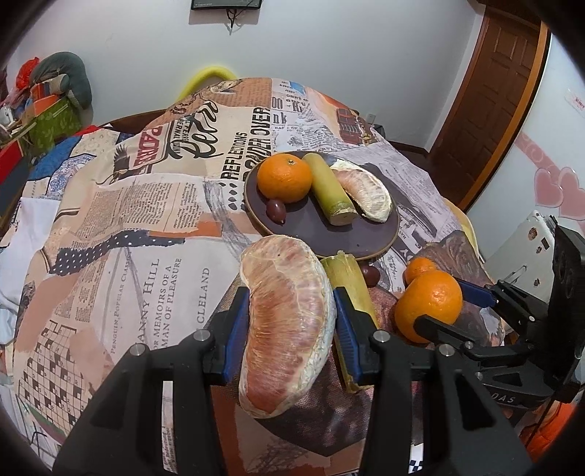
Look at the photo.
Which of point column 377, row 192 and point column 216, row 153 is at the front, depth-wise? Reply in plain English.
The closer one is point column 377, row 192.

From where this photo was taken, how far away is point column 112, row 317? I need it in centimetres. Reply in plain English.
13.1 centimeters, roughly.

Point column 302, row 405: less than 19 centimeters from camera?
yes

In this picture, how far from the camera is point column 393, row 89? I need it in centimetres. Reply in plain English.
I'd say 143.9 centimeters.

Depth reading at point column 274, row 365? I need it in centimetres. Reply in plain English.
Close to 8.7 centimeters.

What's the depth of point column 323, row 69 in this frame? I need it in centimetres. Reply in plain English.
It's about 122.9 centimeters away.

